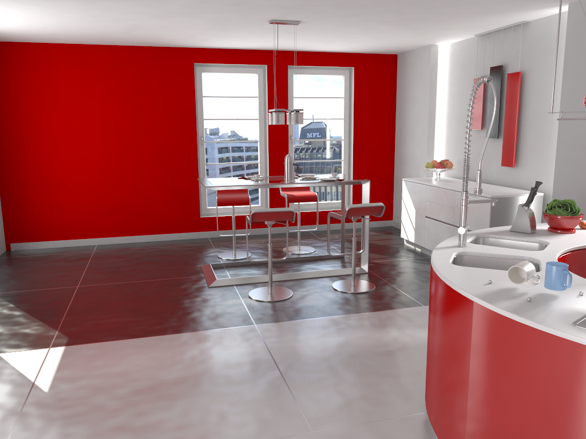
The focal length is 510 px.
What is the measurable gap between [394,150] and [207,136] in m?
2.84

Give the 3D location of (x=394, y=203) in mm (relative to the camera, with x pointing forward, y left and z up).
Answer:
(7927, -1578, 246)

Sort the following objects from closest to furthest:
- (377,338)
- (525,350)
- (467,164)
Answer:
(525,350) → (467,164) → (377,338)

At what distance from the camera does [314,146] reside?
24.8 ft

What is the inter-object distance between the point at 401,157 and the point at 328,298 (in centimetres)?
363

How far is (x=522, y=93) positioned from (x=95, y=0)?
14.0ft

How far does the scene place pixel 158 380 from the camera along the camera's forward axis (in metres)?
3.16

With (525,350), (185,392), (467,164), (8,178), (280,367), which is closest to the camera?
(525,350)

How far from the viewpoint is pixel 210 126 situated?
7118 mm

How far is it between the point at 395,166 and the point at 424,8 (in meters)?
3.40

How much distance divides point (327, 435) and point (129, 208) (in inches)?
200

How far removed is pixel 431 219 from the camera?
597 cm

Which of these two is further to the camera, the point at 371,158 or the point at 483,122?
the point at 371,158

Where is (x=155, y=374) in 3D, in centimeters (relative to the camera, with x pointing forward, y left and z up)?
(324, 87, -99)

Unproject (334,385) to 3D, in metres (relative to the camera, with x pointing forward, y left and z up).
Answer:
(3.08, -0.25, -1.01)

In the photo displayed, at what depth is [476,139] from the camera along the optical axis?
6157mm

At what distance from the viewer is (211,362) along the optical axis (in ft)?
11.2

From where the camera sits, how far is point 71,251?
21.3 ft

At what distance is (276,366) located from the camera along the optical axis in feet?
10.9

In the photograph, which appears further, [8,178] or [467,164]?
[8,178]

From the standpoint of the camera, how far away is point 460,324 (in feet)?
6.97

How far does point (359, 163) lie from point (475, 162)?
192 cm

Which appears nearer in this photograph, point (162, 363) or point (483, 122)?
point (162, 363)
